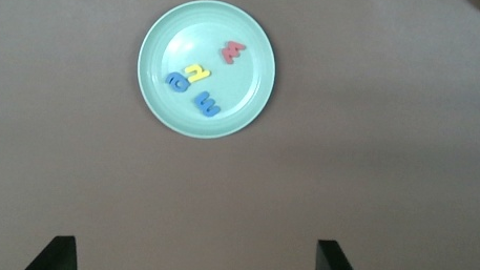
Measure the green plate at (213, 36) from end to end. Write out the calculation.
True size ~ 19.9 cm
Edges: (206, 0), (206, 138)
Size in pixels = 138 - 0 = 138 px
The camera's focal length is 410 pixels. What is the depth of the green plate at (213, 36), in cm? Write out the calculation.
Distance from the camera = focal length * true size / size in pixels = 410 * 19.9 / 138 = 59.1 cm
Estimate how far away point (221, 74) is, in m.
0.609
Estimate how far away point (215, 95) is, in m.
0.613
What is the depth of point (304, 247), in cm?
65.0
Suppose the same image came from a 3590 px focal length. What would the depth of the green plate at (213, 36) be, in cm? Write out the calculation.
Distance from the camera = focal length * true size / size in pixels = 3590 * 19.9 / 138 = 517.7 cm
